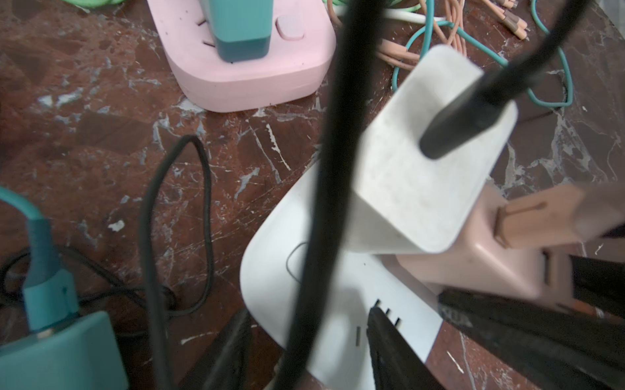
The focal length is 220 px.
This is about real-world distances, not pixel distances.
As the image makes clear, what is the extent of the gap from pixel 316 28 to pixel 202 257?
0.461 ft

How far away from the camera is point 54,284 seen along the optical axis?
8.0cm

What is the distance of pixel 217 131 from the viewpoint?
134 mm

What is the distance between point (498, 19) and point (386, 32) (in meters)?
0.160

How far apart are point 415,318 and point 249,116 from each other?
0.141m

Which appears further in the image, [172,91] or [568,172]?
[568,172]

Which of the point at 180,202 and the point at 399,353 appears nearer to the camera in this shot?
the point at 399,353

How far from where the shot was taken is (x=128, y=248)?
0.358 ft

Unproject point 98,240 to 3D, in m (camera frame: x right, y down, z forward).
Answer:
(-0.104, 0.021, 0.106)

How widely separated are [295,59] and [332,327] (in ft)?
0.426

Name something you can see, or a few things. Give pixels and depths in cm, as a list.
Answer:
- socket [269, 271]: 9.5 cm
- pink plug [475, 267]: 6.8 cm
- white plug [423, 175]: 5.5 cm

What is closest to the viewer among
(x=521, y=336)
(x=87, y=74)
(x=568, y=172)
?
(x=521, y=336)

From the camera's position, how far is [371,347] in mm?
91

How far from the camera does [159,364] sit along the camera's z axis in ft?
0.334

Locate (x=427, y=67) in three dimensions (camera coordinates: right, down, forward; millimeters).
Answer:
(33, -34, 63)

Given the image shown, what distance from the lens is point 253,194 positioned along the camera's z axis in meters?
0.131

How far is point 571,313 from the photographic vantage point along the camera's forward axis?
0.209 feet

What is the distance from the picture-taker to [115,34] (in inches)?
5.18
